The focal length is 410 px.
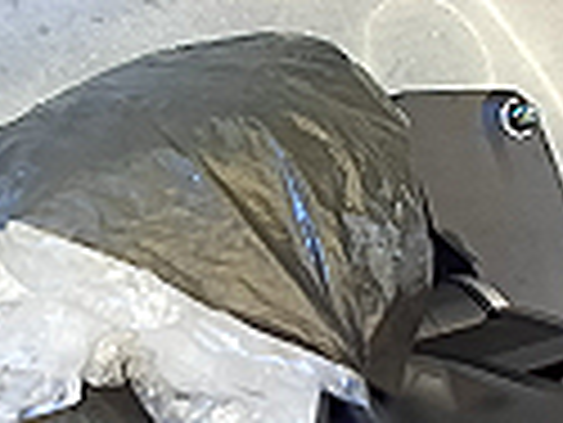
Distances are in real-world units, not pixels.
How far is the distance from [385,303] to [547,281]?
1.572 feet

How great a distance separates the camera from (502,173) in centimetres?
55.3

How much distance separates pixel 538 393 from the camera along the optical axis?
20.9cm

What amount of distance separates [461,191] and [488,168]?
0.186 ft

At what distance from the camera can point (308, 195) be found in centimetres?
16.4

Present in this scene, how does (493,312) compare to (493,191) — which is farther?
(493,191)

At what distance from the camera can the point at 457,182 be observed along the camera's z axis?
53.2 centimetres

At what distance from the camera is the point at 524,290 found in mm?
523

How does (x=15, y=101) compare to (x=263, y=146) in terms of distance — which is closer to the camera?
(x=263, y=146)

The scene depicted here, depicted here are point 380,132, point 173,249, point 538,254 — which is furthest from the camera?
point 538,254

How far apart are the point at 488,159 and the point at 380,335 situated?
0.471 meters

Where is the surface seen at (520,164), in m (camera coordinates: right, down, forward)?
(0.326, -0.065, 0.564)

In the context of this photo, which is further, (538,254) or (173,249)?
(538,254)

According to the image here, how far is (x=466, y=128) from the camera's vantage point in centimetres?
55.6

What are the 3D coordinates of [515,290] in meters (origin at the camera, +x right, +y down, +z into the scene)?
(0.295, 0.100, 0.520)

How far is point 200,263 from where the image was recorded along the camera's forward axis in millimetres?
143

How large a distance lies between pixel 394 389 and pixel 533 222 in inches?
17.74

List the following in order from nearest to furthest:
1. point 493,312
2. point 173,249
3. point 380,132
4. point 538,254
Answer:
point 173,249
point 380,132
point 493,312
point 538,254

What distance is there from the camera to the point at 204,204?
0.153 meters

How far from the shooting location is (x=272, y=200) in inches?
6.26

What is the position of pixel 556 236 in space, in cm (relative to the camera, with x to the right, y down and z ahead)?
(36.9, 3.3, 55.6)

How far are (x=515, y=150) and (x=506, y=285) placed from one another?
188 mm

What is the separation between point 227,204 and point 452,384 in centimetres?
18.3
